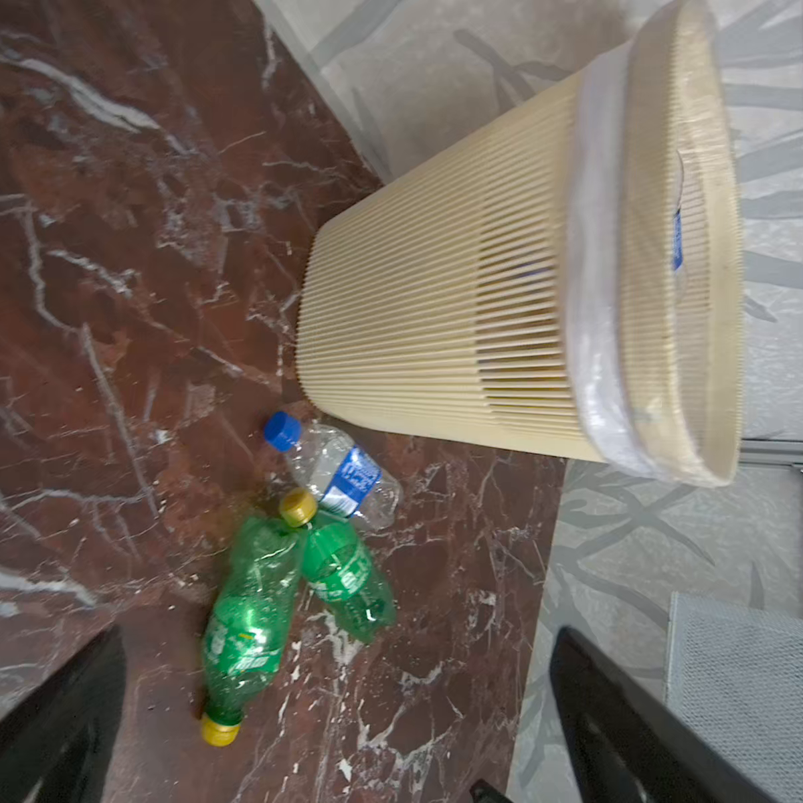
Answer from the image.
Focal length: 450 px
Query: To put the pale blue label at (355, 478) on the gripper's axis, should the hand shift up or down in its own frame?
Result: down
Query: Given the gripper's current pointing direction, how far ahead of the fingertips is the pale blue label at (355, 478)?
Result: roughly 28.7 centimeters
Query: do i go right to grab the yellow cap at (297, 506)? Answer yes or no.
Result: no
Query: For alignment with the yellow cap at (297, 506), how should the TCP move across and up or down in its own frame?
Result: 3.0 centimeters left, 15.7 centimeters down
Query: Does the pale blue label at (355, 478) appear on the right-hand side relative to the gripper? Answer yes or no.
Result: yes
